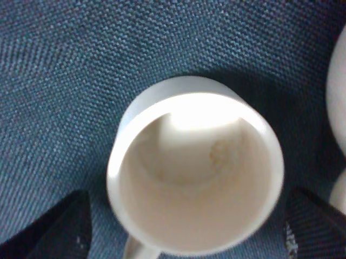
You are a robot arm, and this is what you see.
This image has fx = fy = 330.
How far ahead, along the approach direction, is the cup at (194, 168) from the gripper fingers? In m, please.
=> 0.015
